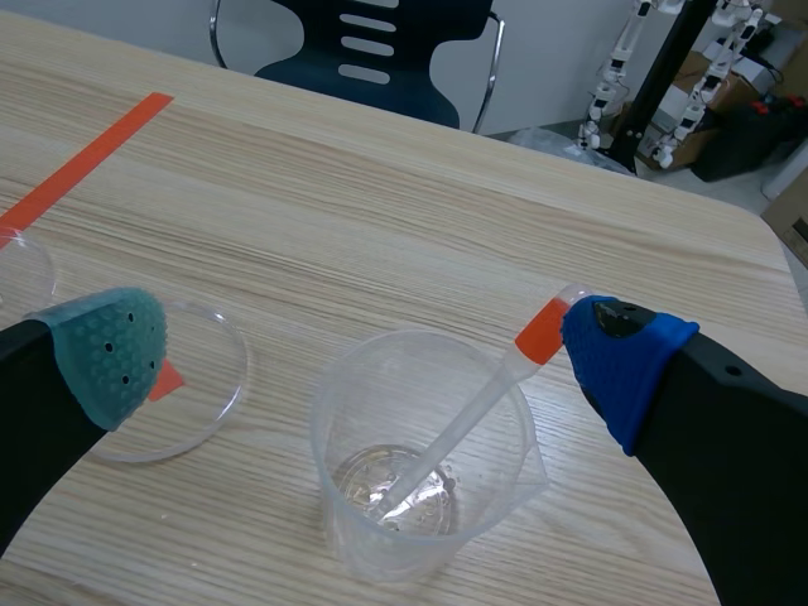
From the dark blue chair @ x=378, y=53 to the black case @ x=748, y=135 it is 132.5 centimetres.
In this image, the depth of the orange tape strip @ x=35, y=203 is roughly 31.8 centimetres.
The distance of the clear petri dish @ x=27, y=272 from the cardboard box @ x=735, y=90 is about 189.6 centimetres.
